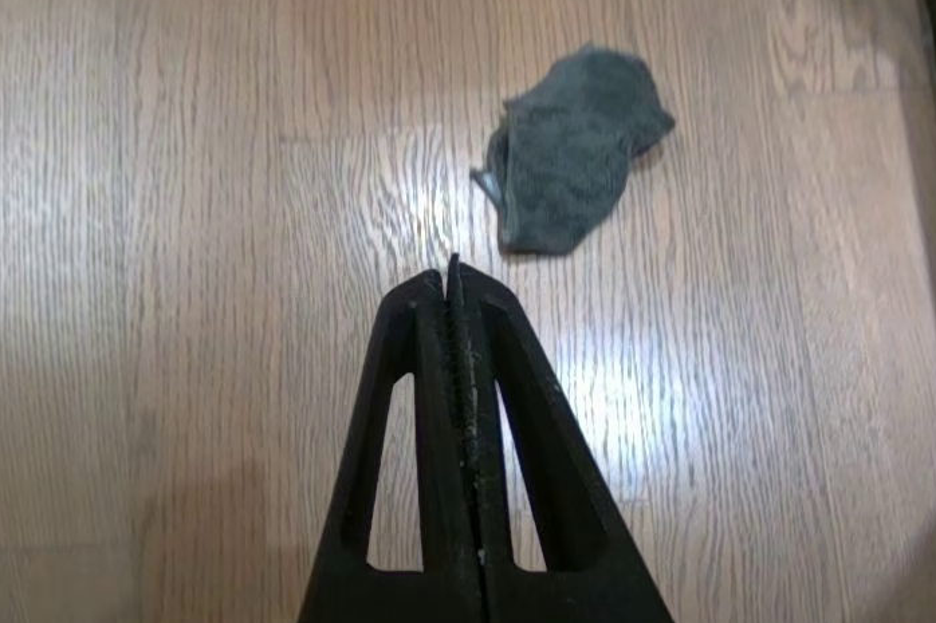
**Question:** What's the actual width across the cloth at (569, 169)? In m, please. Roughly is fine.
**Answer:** 0.11m

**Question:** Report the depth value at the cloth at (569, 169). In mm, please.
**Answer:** 608mm

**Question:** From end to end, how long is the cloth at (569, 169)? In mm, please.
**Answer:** 163mm

